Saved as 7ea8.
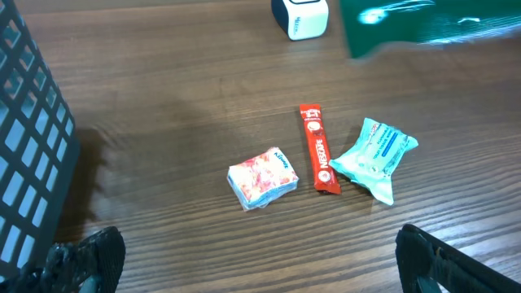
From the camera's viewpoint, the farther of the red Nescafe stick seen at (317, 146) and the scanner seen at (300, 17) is the scanner.
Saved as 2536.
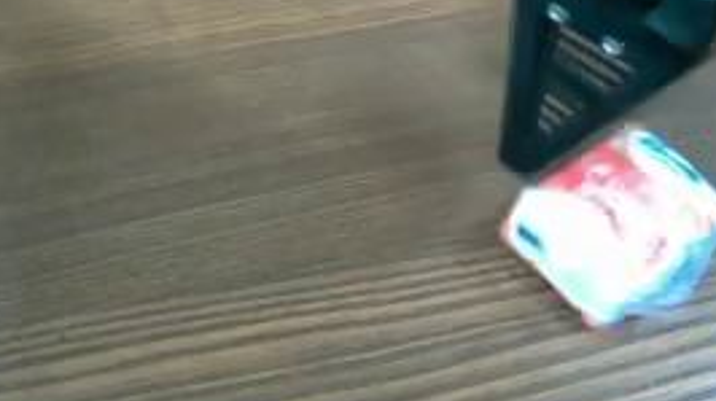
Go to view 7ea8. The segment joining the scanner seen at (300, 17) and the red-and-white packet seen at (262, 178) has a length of 35 centimeters.
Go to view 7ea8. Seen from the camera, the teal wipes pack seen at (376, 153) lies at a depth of 33 centimeters.
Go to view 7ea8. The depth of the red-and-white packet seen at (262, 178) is 30 centimeters.
